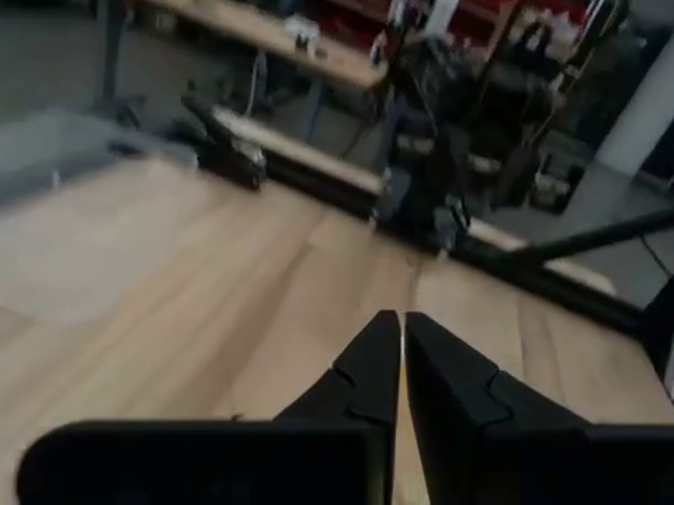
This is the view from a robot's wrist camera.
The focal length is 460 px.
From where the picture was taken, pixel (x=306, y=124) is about 103.7in away.
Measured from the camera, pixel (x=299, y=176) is 26.3in away.
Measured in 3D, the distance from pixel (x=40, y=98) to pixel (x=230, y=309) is 107.4in.
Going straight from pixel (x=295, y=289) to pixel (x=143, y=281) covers 5.6in.
